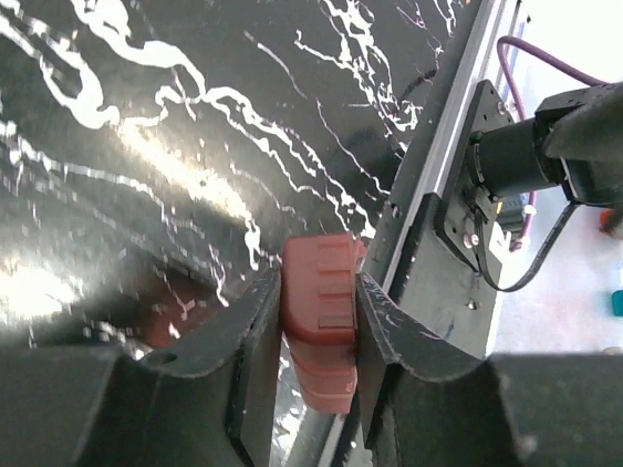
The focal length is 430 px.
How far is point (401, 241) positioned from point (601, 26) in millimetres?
472

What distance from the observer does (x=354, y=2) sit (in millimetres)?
323

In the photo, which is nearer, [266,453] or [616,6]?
[266,453]

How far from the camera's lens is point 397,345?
8.4 centimetres

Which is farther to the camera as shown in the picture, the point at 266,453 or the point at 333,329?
the point at 333,329

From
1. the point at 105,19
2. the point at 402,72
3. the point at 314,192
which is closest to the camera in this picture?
the point at 105,19

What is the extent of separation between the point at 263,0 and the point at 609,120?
0.205m

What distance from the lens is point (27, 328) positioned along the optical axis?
0.164 metres

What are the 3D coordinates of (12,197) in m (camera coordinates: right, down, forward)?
(-0.115, -0.014, 0.167)

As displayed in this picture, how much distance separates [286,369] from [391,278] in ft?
0.391

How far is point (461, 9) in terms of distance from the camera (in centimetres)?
44.2

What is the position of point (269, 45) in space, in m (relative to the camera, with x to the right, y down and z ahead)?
(-0.026, -0.115, 0.262)

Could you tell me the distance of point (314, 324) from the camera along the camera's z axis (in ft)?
0.402

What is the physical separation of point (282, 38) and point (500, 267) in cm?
28.7

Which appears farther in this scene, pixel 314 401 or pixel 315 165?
pixel 315 165

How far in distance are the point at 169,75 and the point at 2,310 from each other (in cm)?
12.8

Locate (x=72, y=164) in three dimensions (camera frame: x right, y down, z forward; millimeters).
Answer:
(-100, -29, 182)

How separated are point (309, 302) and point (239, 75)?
6.53 inches

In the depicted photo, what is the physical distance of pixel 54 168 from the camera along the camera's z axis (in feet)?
0.582

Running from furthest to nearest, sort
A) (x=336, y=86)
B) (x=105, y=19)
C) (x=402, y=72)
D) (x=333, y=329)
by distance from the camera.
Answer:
(x=402, y=72) → (x=336, y=86) → (x=105, y=19) → (x=333, y=329)

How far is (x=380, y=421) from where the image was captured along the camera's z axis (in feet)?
0.245

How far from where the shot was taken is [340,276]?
130 mm

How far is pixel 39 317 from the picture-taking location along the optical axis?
168mm
